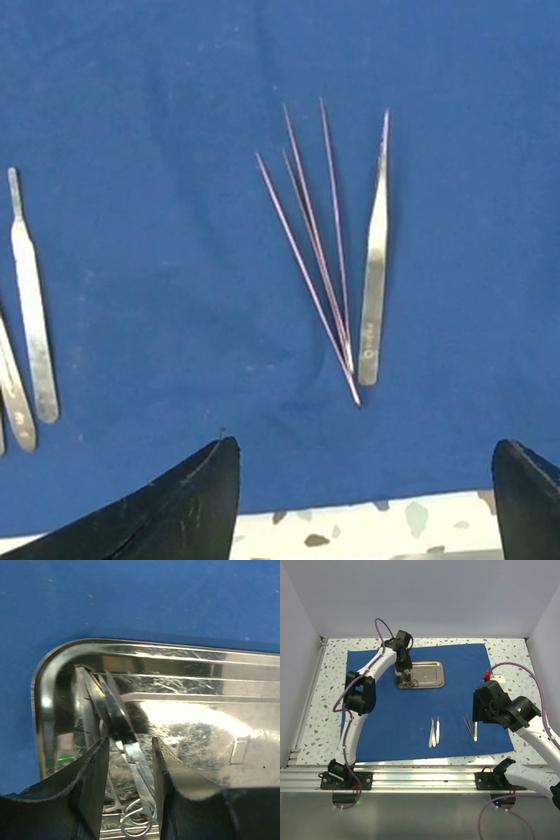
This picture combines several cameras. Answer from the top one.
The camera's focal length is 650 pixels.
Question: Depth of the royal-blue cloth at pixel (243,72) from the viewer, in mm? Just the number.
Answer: 297

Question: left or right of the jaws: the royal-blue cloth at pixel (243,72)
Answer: left

